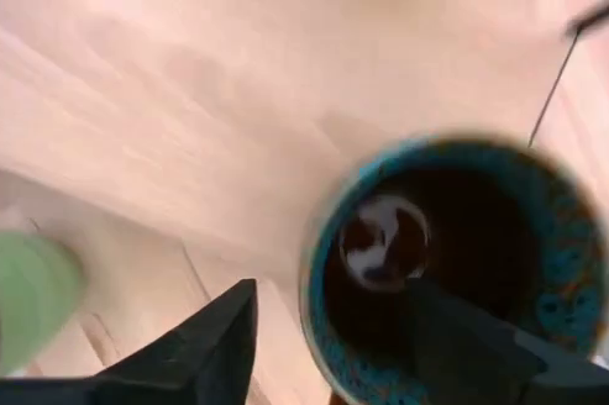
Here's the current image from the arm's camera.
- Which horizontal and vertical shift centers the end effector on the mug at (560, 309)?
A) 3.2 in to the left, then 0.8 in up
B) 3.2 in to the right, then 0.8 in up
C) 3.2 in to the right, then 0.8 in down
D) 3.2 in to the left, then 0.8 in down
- C
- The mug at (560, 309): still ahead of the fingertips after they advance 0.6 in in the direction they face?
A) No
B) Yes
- B
